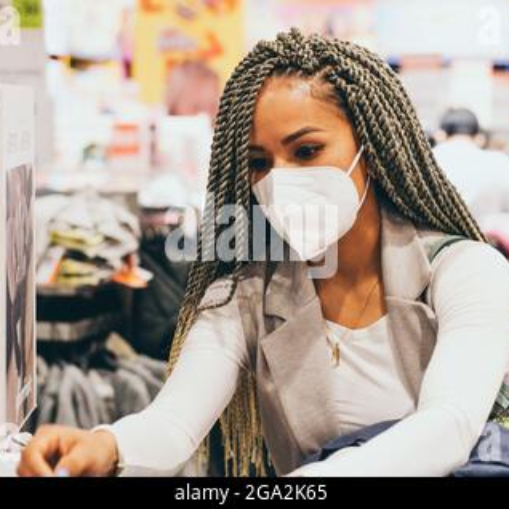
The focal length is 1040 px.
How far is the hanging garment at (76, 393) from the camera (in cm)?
331.4
